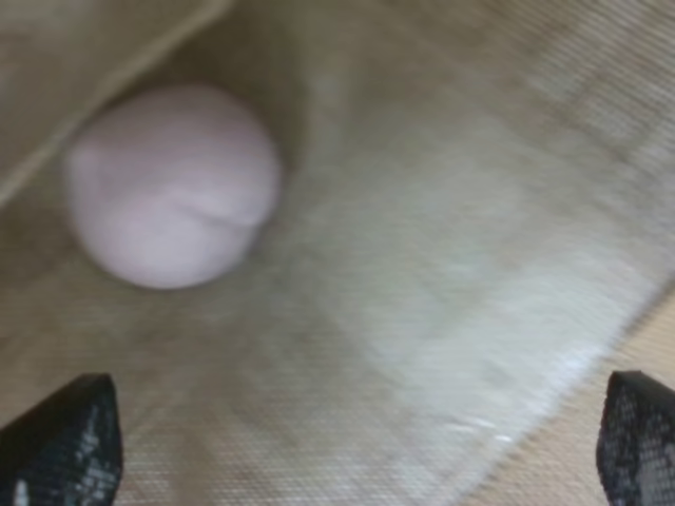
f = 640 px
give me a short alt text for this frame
Pale pink round object on beige surface
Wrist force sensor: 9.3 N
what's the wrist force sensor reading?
The wrist force sensor reads 9.3 N.
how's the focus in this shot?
Soft and blurry
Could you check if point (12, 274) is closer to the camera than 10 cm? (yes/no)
No.
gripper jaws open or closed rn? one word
Open
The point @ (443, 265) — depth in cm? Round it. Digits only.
24
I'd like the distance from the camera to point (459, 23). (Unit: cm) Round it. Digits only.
24
